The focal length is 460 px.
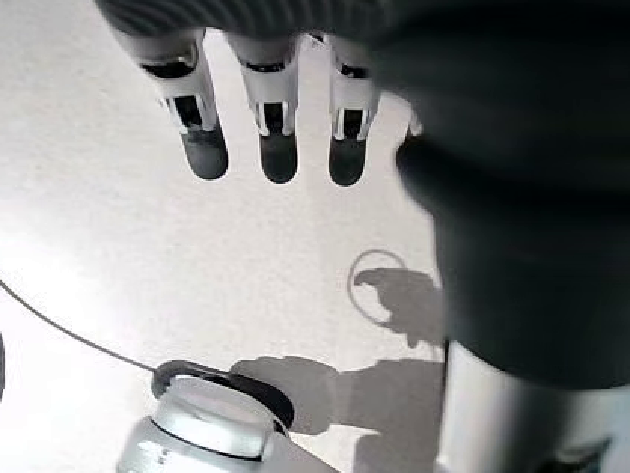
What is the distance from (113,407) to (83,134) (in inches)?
14.57

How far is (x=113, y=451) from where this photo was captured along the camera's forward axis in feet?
1.83

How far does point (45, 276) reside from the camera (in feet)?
1.95

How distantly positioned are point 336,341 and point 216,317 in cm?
19.0

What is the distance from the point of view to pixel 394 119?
0.82 metres

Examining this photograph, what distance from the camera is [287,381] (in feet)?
2.16

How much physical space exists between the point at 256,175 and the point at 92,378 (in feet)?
1.22

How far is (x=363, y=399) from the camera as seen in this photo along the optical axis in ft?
2.25

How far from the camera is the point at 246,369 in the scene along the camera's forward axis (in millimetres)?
643

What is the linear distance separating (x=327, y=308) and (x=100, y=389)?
0.34 m

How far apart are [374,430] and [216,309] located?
1.001 ft

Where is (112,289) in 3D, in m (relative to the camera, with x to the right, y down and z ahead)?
(-0.273, 0.073, 0.611)

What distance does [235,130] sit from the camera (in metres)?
0.74

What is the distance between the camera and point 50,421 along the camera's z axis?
1.796 feet

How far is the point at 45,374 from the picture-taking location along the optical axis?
0.56 meters

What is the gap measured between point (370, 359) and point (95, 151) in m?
0.50

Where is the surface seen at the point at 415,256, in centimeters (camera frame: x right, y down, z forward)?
(16.8, 3.6, 78.0)

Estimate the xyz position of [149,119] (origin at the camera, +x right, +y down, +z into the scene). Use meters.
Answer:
(-0.235, -0.162, 0.685)
